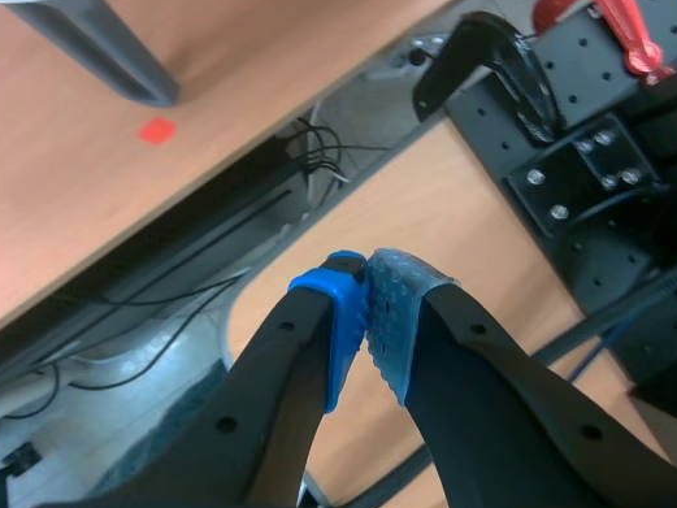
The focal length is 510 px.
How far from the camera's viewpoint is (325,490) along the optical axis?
15.34 inches

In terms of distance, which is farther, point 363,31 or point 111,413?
point 111,413

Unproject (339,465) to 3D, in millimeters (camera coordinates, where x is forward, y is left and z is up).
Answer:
(390, -1, -162)

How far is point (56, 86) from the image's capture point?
1.276 feet

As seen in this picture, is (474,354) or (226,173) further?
(226,173)

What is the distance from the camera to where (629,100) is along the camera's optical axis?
12.07 inches

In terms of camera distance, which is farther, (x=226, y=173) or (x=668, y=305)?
(x=226, y=173)

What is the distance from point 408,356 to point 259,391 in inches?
1.77

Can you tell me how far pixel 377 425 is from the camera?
0.39 metres

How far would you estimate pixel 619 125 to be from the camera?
316mm

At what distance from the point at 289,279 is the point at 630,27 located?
0.996ft

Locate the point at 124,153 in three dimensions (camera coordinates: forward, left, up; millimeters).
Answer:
(391, 167, 78)

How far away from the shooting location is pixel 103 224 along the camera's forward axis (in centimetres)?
39.2

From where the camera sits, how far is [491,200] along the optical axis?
38.7 centimetres

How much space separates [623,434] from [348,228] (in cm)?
32.0

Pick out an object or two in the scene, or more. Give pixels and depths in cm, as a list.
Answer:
- red clamp (603, 5): 37.0 cm

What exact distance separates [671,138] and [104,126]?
15.16 inches

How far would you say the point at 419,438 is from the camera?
0.39 meters
